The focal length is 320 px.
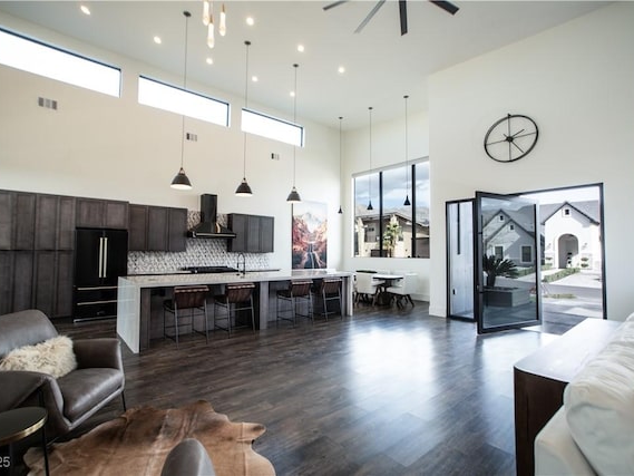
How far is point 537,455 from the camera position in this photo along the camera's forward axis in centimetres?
118

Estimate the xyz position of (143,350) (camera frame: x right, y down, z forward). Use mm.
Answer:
(-2323, 1499, 4140)

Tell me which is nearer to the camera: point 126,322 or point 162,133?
point 126,322

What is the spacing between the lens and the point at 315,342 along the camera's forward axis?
4660mm

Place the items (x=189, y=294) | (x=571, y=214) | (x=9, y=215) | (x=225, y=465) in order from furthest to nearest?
(x=571, y=214), (x=9, y=215), (x=189, y=294), (x=225, y=465)

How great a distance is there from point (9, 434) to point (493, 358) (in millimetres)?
4615

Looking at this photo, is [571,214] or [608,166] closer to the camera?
[608,166]

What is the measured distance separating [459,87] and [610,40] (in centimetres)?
220

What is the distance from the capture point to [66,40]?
5827 millimetres

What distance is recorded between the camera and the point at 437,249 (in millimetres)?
6756

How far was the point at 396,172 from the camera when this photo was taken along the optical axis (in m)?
9.69

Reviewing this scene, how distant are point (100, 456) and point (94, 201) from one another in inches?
213

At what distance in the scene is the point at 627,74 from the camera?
480 centimetres

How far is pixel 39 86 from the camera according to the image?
5.62 meters

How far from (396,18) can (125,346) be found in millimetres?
6536

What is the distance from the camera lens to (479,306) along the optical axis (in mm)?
5236

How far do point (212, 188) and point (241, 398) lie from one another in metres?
5.98

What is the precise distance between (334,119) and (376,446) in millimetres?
9106

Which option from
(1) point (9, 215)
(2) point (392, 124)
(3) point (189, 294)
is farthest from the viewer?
(2) point (392, 124)

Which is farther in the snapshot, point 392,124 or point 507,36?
point 392,124

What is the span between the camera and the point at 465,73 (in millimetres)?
6489

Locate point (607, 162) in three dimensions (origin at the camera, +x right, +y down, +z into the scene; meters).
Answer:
(4.31, -1.13, 4.90)

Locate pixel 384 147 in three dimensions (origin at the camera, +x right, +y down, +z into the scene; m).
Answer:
(2.04, -2.74, 9.73)
